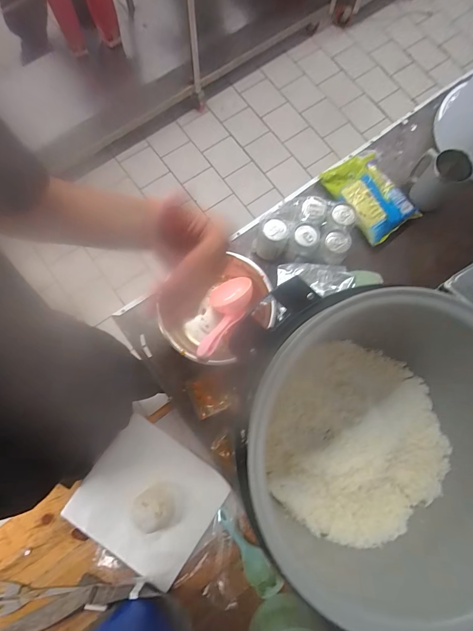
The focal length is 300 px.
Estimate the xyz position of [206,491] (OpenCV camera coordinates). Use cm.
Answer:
(-6.5, 37.3, 60.4)

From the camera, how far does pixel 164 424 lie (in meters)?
0.62

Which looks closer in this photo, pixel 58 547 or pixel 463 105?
pixel 58 547

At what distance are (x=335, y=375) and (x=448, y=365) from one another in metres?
0.16

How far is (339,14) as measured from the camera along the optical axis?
67.10 inches

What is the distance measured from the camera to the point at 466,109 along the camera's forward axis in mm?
735

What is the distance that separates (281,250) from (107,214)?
0.40m

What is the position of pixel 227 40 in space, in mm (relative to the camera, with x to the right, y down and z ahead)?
(-50, -1382, 1660)

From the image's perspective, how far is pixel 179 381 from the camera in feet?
2.06

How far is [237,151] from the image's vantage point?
1633 millimetres

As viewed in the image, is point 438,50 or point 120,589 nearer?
point 120,589

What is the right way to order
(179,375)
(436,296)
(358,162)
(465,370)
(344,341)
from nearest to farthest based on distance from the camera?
(436,296) → (465,370) → (344,341) → (179,375) → (358,162)

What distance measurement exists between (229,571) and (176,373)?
41.8 cm

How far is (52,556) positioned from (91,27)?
6.856ft

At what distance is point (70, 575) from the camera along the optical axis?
0.56m

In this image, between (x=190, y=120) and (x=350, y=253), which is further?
(x=190, y=120)

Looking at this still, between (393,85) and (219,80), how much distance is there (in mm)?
914

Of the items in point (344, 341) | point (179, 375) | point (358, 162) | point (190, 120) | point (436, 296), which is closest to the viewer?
point (436, 296)

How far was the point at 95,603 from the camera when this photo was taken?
0.54m

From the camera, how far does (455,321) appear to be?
0.38m

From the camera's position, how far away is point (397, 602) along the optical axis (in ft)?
0.99

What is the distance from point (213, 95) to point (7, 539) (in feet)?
6.61

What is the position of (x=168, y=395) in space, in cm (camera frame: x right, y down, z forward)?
(-14.5, 17.2, 62.3)
